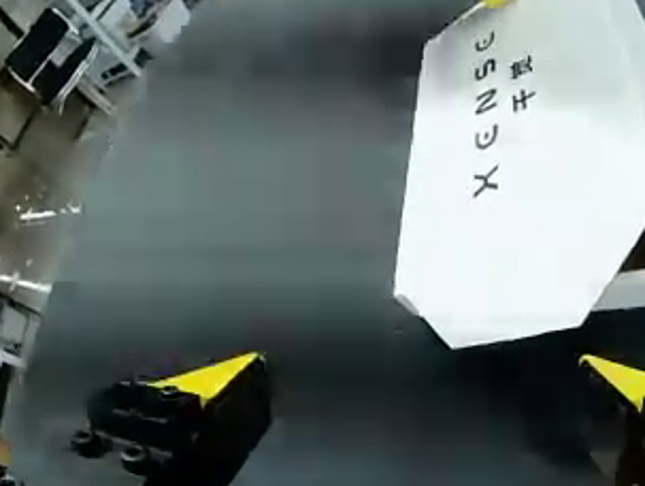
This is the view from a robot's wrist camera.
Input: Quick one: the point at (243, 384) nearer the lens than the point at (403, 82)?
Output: yes
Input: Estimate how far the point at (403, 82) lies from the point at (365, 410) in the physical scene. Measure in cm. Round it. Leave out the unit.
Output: 26
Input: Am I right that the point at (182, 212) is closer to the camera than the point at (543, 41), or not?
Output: no
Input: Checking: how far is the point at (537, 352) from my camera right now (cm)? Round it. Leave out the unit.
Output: 21
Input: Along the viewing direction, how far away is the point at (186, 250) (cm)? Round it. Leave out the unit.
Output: 40
